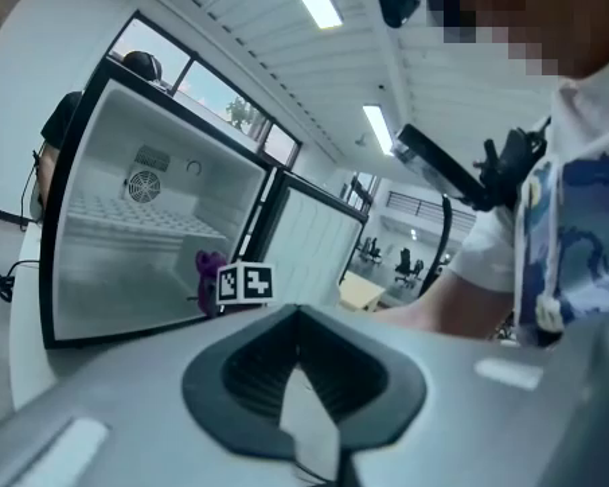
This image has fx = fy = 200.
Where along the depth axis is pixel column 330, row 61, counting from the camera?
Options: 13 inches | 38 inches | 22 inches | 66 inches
66 inches
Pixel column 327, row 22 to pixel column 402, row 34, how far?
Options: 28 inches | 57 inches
28 inches
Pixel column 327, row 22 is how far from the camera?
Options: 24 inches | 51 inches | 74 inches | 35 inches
35 inches
